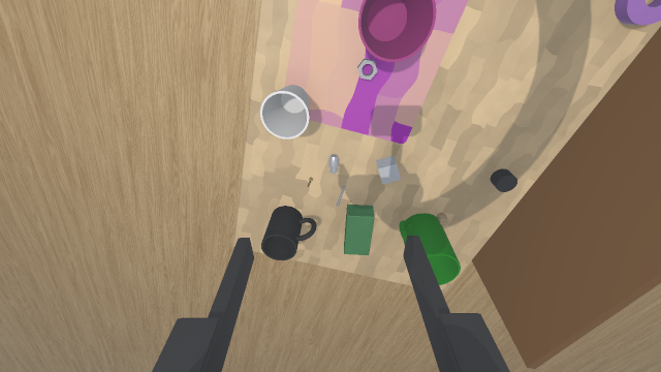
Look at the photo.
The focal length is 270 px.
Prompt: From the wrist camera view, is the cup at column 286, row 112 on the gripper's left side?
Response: Yes.

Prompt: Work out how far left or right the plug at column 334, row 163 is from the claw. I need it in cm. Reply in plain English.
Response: Estimate: 1.2 cm to the right.

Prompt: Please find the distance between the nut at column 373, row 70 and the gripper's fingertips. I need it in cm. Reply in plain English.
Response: That's about 32.6 cm.

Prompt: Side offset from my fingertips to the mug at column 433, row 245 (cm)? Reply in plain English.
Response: For the mug at column 433, row 245: 18.5 cm to the right.

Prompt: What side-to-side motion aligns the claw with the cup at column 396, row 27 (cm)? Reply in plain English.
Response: Best guess: 9.7 cm to the right.

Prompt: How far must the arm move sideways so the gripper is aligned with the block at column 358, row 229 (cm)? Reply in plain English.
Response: Should be 6.1 cm to the right.

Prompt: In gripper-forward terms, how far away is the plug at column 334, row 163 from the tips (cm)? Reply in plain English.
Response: 31.6 cm from the fingertips.

